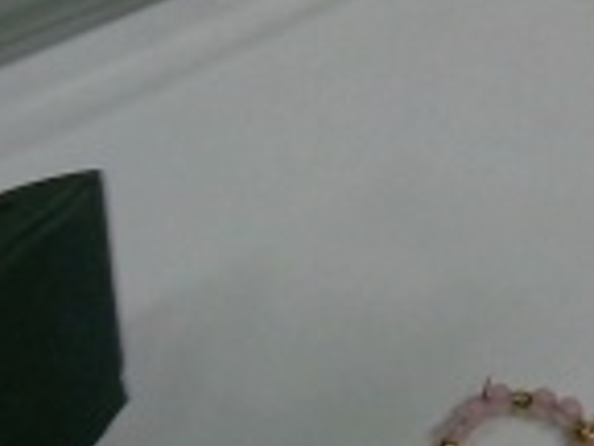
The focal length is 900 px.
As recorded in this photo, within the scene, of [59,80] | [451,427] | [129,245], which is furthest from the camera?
[59,80]

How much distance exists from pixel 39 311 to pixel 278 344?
0.077 metres

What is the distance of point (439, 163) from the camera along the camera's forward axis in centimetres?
17.8

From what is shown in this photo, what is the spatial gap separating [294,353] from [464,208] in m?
0.044

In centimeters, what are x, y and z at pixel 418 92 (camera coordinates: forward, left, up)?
(19.1, -2.6, 2.8)

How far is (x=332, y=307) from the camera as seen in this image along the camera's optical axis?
0.158 meters

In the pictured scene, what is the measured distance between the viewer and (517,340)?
0.153 m

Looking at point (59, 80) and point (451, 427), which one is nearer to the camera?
point (451, 427)

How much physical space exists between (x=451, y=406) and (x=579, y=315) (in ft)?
0.098

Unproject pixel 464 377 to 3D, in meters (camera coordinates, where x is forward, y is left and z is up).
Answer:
(0.149, -0.028, -0.026)

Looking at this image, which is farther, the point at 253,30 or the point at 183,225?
the point at 253,30

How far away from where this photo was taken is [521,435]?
14.2cm

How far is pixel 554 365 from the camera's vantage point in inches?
5.90

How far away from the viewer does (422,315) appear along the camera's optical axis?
157 mm

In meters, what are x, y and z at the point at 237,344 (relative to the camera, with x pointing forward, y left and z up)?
(0.154, 0.009, -0.020)

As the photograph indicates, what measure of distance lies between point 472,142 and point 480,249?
27mm

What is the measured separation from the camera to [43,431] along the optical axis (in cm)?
8.2

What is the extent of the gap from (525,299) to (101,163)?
0.084m

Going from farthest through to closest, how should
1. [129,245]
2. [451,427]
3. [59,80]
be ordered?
1. [59,80]
2. [129,245]
3. [451,427]

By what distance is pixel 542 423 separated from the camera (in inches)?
5.64

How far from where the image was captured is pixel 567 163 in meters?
0.178

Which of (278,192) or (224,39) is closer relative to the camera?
(278,192)
